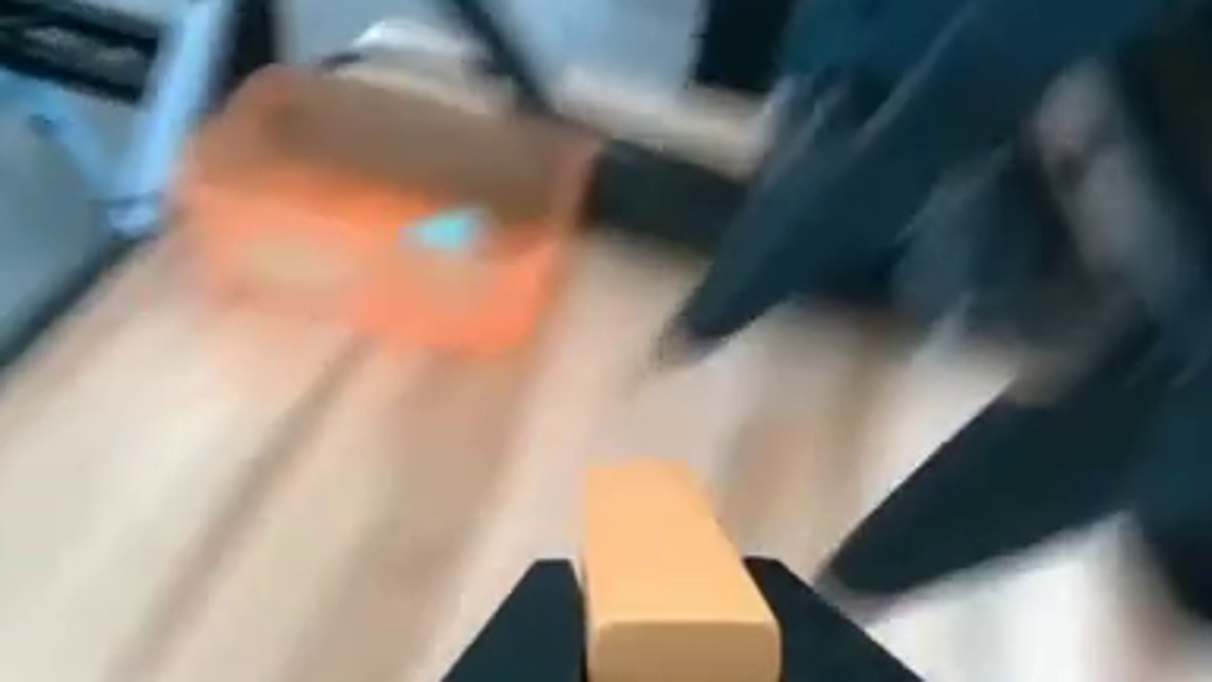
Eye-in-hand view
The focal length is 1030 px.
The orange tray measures 19.0 centimeters across.
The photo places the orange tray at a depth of 57.6 centimeters.
